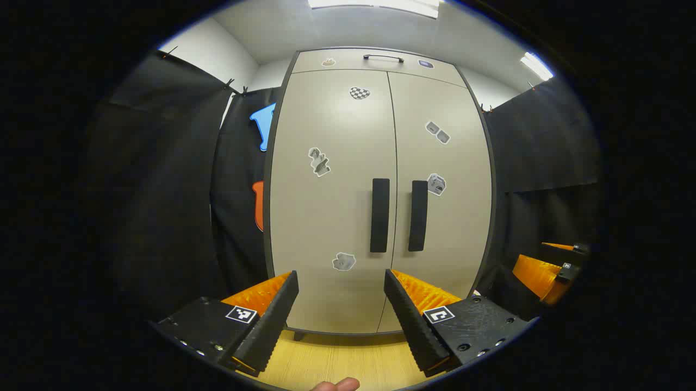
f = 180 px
What distance separates point (376,301) from point (446,227) in inches? A rough figure will do. Answer: 9 in
what is distance of point (350,83) to the camera
(Unit: inches) A rough figure will do. Answer: 12 in
How far away from the viewer does point (362,187) sit in inches? A rough figure will do. Answer: 12 in
Point (350,83) to point (353,166), how far in inches? A rough figure will do. Answer: 9 in
Depth estimate for point (353,166), please. (Unit: inches) A rough figure will do. Answer: 12 in
Does point (479,235) appear deeper in the image than point (261,147)? (yes/no) Answer: No
need distance point (479,235) to point (261,147)
(Unit: inches) A rough figure will do. Answer: 37 in
